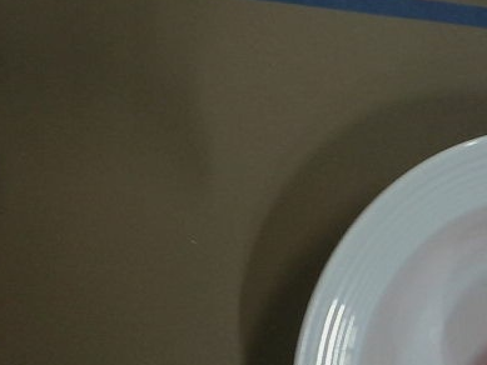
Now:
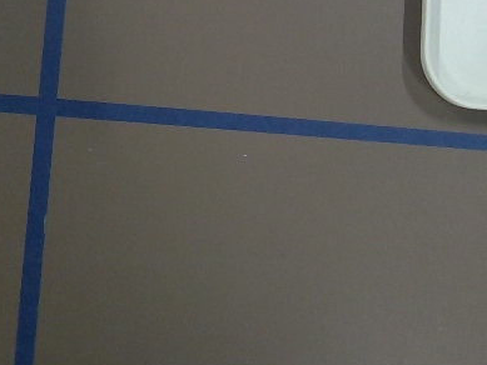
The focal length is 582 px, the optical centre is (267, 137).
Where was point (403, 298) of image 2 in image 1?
[135, 199]
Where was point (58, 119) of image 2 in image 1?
out of view
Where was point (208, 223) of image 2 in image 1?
out of view
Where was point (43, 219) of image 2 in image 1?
out of view
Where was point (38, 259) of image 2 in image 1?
out of view
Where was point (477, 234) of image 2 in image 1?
[248, 115]
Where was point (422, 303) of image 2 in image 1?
[163, 206]
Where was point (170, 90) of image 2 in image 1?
out of view
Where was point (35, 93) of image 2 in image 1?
out of view
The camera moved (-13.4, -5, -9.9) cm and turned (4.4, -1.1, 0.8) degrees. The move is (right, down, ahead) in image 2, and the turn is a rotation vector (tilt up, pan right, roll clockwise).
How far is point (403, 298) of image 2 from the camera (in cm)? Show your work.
In image 1: (135, 199)
Lens distortion: small
Without the rotation = (135, 199) rotated by (-4.4, 1.1, -0.8) degrees = (146, 246)
Disparity in x = 146 − 403 = -257 px
Pixels from centre = 146 − 267 = -121 px
Depth = (focal length × move right − pixels from centre × move ahead) / disparity = (582 × (-13.4) − (-121) × (-9.9)) / (-257) = (-7798.8 − 1197.9) / (-257) = -8996.7 / (-257) = 35.0 cm
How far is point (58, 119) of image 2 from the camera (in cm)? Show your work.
In image 1: out of view, so can't triangulate
Depth ≈ 32.6 cm
